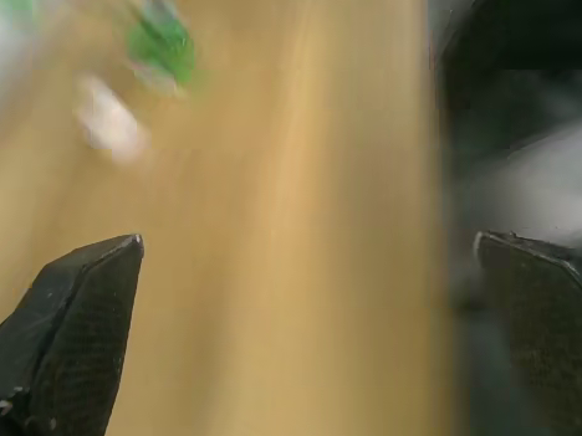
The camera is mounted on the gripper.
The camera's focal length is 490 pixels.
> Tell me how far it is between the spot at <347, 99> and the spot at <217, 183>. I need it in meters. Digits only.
0.121
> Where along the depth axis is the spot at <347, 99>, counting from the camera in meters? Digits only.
0.360
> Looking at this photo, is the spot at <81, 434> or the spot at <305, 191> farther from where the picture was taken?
spot at <305, 191>
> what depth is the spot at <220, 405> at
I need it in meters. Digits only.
0.231
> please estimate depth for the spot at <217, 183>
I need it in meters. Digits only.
0.307
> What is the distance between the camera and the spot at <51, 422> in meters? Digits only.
0.060
